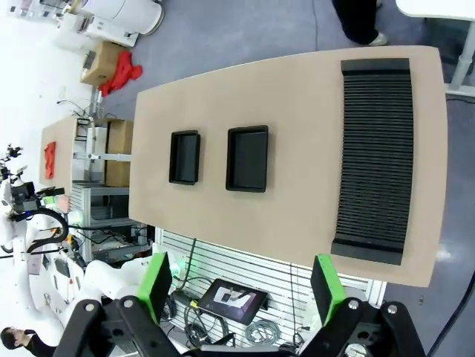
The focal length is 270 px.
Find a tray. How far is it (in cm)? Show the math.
Position in the image: (246, 172)
Edge pixels: (245, 191), (248, 127)
Span in the image = √((248 - 245)² + (191 - 127)²) = 64 px
Actual span ≈ 19.1 cm
Distance = focal length × actual span / span in the image = 270 × 19.1 / 64 = 80.6 cm
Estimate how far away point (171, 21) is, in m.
2.351
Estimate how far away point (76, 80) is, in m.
3.018
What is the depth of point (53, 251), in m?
2.161
